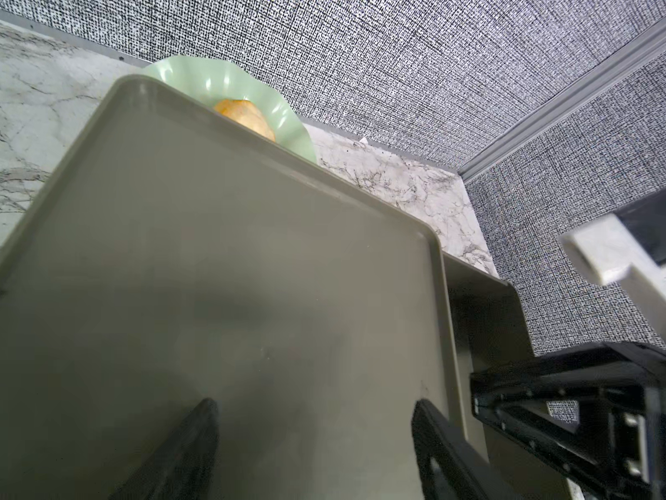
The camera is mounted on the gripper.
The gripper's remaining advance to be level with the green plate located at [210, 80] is 35 centimeters.
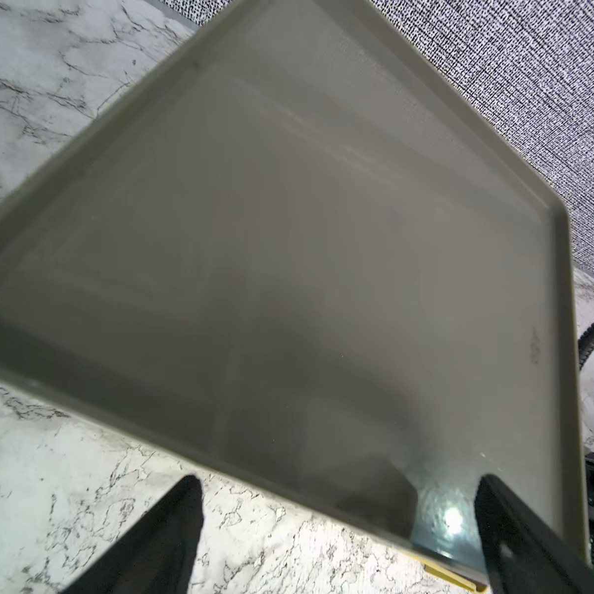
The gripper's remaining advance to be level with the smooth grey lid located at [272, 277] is 4 centimeters.
